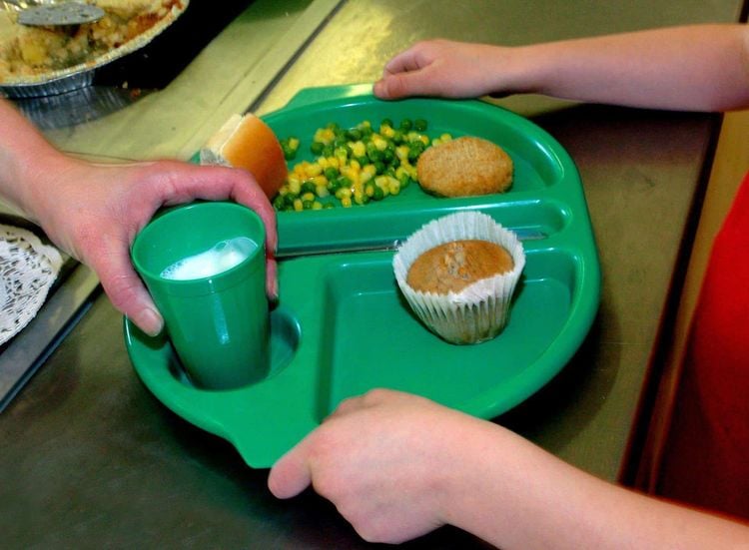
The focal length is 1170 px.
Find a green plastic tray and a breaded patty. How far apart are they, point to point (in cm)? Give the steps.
Green plastic tray: pixel (369, 305), depth ≈ 77.0 cm
Breaded patty: pixel (464, 168), depth ≈ 82.0 cm
Offset in the image plane ≈ 11.6 cm
Depth offset = 82.0 - 77.0 = 5.0 cm
Distance = √(offset in the image plane² + depth offset²) = √(11.6² + 5.0²) = 12.6 cm
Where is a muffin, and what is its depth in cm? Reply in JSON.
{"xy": [460, 275], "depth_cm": 71.4}
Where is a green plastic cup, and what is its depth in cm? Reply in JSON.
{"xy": [209, 289], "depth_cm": 64.4}
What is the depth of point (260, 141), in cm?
82.9
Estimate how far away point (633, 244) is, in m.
0.78
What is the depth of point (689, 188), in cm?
81.9
